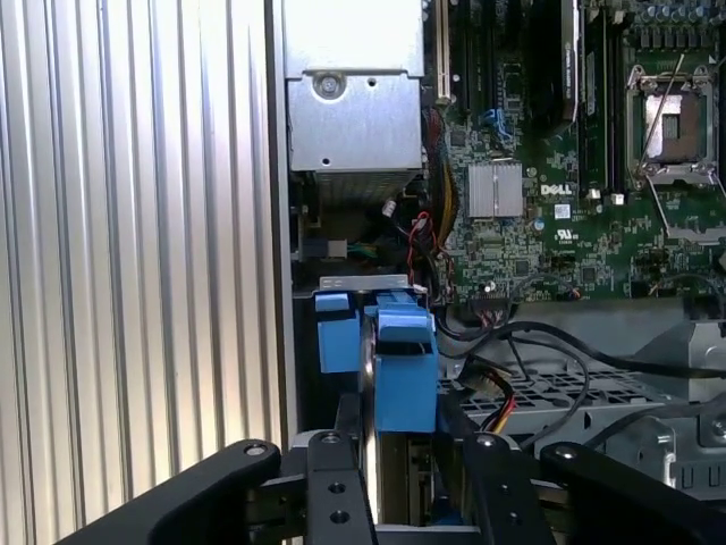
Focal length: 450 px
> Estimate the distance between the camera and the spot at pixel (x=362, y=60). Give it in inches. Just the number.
8.3
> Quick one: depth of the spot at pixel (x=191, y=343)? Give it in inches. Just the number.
14.8
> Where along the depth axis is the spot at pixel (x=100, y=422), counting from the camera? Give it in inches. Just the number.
14.8
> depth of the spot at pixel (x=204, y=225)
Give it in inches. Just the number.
14.6
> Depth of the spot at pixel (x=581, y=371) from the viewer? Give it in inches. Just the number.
14.9
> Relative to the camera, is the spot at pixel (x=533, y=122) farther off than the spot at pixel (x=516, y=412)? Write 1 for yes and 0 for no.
1
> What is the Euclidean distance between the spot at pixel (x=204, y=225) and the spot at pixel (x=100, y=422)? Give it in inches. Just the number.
7.5
